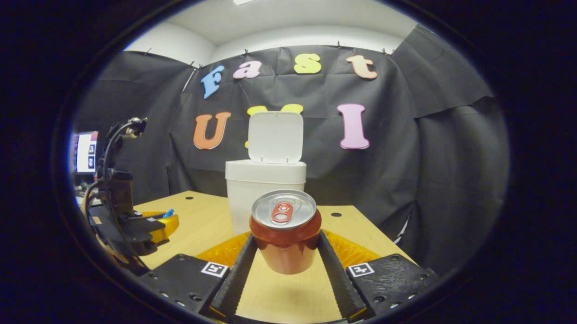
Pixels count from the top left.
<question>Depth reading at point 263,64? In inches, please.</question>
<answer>I'd estimate 34.8 inches.</answer>
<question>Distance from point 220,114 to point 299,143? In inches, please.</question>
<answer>29.1 inches</answer>
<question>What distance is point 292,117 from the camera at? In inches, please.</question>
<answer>19.3 inches from the camera.</answer>
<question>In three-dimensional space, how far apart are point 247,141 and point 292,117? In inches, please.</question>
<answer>About 18.8 inches, straight-line.</answer>
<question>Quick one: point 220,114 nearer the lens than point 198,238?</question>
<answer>no</answer>
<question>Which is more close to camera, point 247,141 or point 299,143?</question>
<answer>Point 299,143 is closer.</answer>
